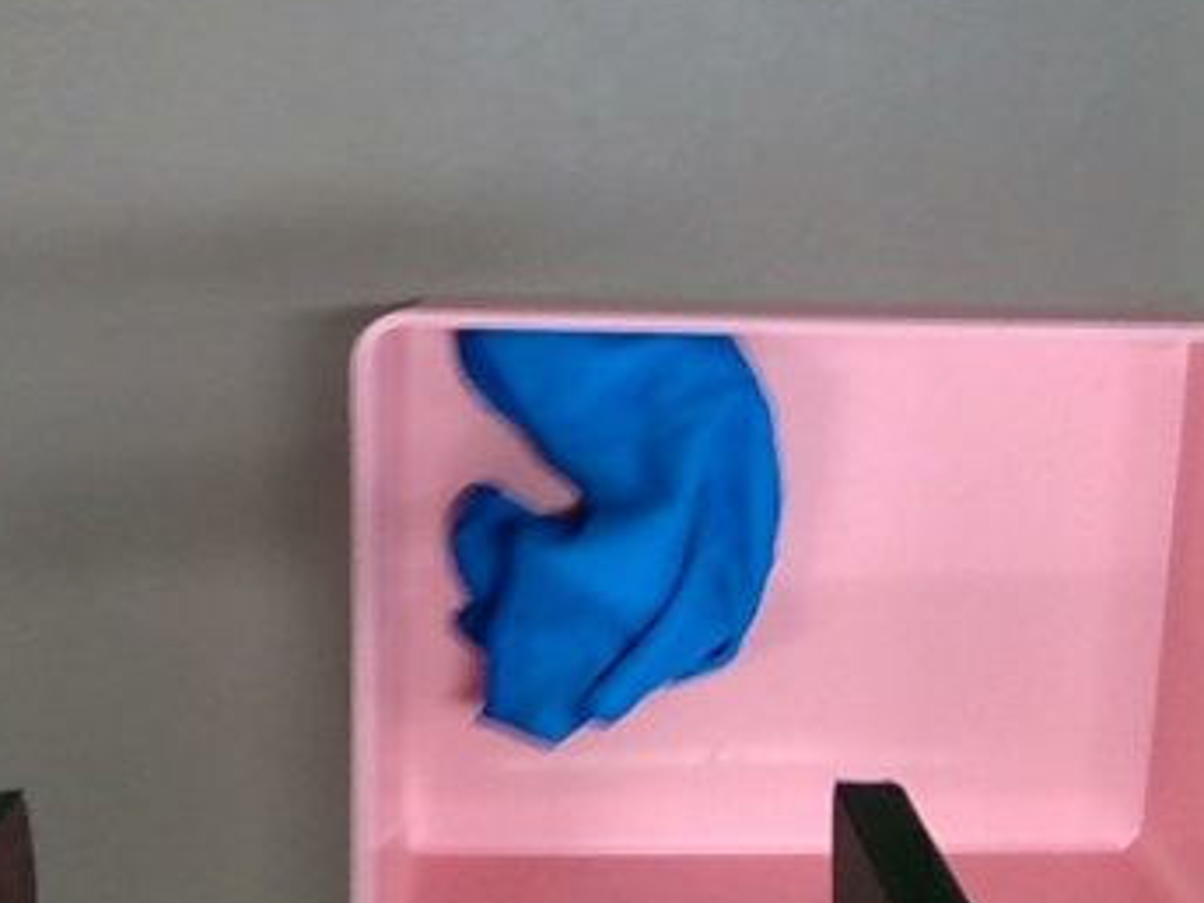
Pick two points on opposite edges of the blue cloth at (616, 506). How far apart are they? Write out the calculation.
Actual span ~ 13.3 cm
Endpoints: (616, 337), (616, 719)
Span in the image = 719 - 337 = 382 px
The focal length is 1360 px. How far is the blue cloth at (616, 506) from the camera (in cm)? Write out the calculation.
Depth = focal length * actual span / span in the image = 1360 * 13.3 / 382 = 47.4 cm
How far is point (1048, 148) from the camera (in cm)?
49.9
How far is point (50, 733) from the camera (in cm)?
52.1
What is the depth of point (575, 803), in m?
0.534
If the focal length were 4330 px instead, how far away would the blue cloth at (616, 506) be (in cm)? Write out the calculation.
Depth = focal length * actual span / span in the image = 4330 * 13.3 / 382 = 150.8 cm
